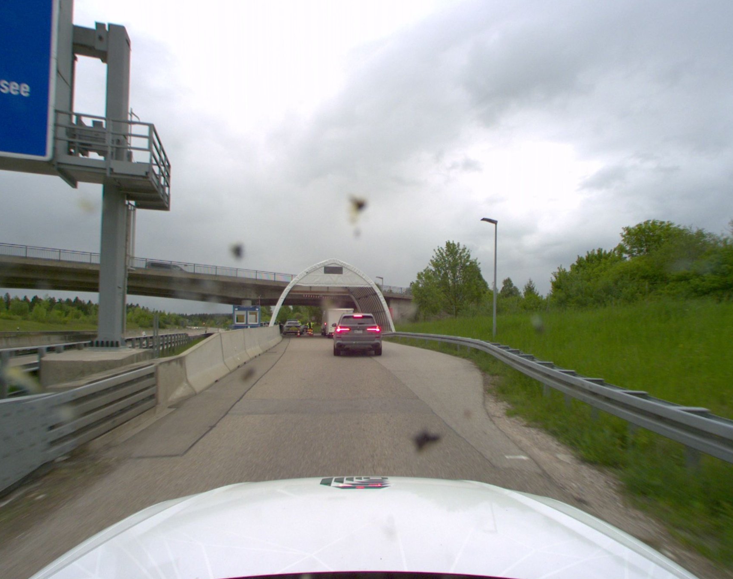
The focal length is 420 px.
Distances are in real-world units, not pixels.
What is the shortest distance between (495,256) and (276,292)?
3784 centimetres

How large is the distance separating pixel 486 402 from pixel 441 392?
1054 mm

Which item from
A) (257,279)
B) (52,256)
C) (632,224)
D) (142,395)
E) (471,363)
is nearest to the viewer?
(142,395)

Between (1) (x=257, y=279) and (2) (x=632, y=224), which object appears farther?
(1) (x=257, y=279)

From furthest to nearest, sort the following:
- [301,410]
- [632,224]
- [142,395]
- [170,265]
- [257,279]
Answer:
[257,279], [170,265], [632,224], [301,410], [142,395]

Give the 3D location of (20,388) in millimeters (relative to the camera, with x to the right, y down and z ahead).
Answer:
(-7527, 2129, 8550)

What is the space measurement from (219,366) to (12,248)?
37.7 meters

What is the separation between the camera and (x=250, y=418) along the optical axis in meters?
6.29

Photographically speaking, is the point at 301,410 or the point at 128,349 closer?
the point at 301,410

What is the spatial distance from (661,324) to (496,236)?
11177mm

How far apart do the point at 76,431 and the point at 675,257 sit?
2641 cm

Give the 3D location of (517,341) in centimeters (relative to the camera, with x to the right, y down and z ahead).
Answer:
(607, 212, 1708)

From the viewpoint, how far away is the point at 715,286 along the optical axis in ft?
53.1

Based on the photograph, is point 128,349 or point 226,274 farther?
point 226,274

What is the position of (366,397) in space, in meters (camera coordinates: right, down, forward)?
(-0.02, 2.08, 7.91)

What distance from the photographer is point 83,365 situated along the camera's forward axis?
8.13 m

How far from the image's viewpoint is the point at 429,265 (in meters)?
51.8

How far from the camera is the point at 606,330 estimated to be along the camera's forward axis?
1202 centimetres

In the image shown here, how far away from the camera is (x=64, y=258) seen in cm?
3827

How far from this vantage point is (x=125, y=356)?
9170mm

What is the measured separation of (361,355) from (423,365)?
4322 millimetres

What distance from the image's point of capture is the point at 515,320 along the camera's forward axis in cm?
2117

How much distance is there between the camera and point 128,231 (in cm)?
1135
